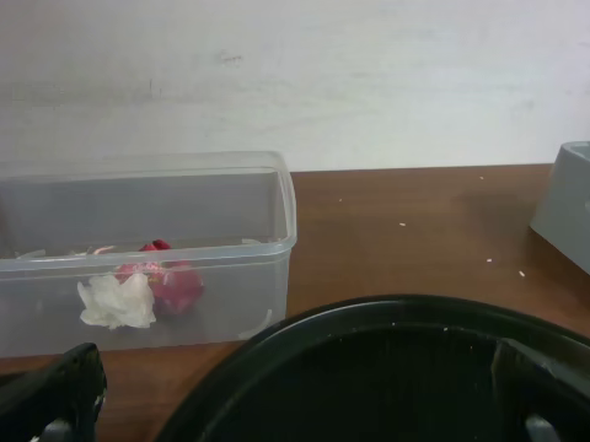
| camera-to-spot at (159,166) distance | 16.7 inches |
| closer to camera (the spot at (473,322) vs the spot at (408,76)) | the spot at (473,322) |
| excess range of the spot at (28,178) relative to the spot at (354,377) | 5.2 inches |
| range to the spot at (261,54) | 21.3 inches |
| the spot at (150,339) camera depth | 12.4 inches |
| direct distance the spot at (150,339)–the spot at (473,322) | 10.2 inches |
